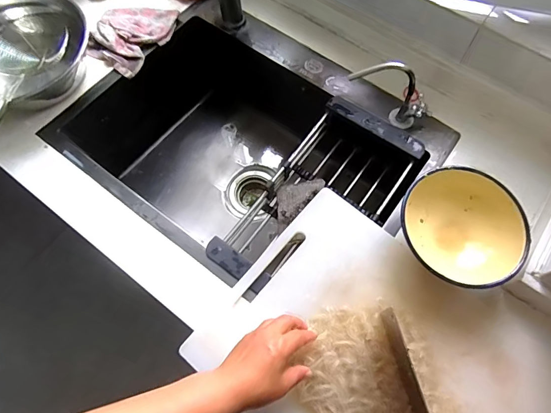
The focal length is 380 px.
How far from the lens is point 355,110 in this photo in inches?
25.34

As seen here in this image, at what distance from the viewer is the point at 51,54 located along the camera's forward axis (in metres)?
0.651

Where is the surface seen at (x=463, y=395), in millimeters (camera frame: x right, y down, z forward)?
(232, 232, 465)

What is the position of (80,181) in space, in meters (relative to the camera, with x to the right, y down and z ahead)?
(-0.334, -0.044, 0.682)

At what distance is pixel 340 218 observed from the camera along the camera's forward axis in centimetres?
56.8

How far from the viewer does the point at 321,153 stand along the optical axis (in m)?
0.703

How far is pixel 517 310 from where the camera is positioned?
51.1cm

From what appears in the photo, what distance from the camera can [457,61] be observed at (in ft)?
1.993

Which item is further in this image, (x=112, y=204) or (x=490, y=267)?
(x=112, y=204)

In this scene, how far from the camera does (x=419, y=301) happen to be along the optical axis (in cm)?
50.8

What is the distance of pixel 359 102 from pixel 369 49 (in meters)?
0.122

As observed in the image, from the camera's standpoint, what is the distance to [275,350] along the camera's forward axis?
1.344 feet

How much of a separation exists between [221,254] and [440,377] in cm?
32.9

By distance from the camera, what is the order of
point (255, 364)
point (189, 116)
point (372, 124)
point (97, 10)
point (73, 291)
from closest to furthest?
1. point (255, 364)
2. point (372, 124)
3. point (97, 10)
4. point (189, 116)
5. point (73, 291)

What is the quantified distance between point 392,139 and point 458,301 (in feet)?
0.893

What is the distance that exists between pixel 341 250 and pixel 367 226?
0.181 feet

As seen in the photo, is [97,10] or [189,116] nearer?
[97,10]

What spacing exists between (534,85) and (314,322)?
533mm

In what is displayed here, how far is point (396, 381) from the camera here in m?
0.464

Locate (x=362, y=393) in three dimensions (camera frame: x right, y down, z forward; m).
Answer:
(0.106, 0.226, 0.464)

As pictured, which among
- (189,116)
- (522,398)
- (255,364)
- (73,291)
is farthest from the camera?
(73,291)

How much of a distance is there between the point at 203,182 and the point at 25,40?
38.6 cm

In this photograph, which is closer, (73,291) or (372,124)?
(372,124)
